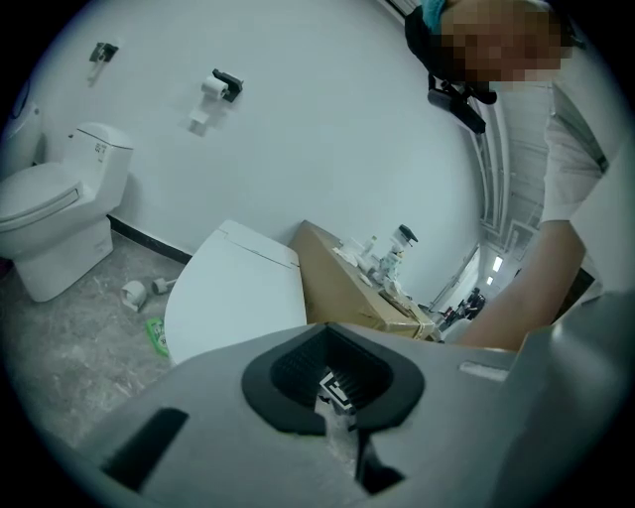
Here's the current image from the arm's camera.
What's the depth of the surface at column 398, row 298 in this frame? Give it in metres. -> 0.654 m from the camera.
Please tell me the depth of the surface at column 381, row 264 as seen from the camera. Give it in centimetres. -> I'd say 76.4 cm.
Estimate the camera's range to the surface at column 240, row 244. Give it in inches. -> That's 22.4 in.
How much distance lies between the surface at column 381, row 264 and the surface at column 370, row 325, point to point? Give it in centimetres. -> Looks like 46.9 cm.
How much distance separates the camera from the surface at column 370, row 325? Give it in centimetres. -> 35.4 cm or so.
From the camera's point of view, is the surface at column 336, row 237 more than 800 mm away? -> yes
